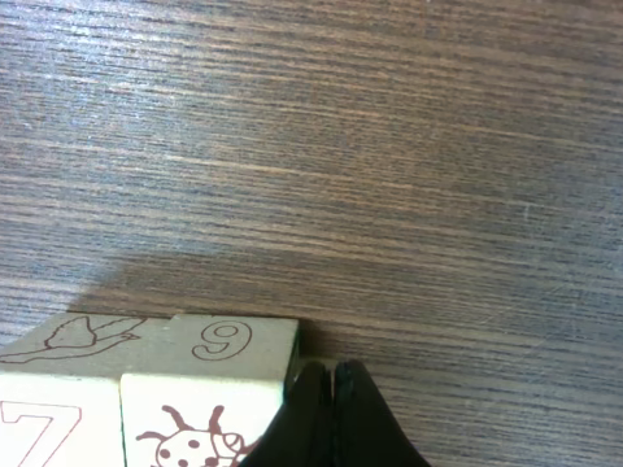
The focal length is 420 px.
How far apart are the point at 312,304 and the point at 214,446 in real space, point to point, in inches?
Straight line: 1.5 in.
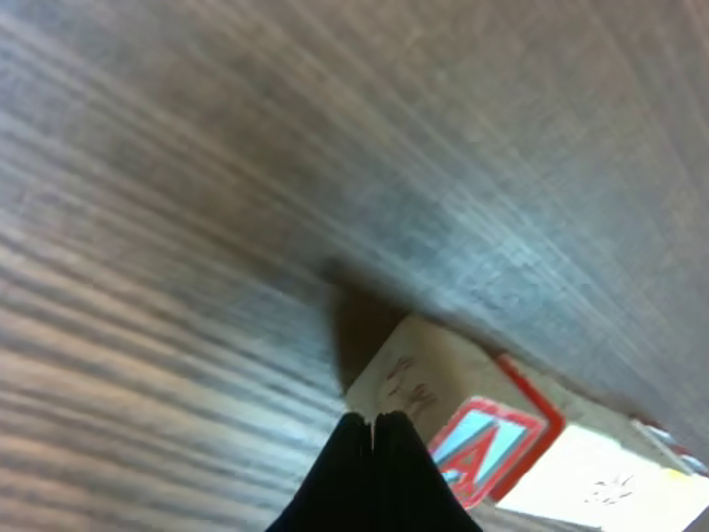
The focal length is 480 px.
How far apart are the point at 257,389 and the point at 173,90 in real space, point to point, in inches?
Straight line: 2.7 in.
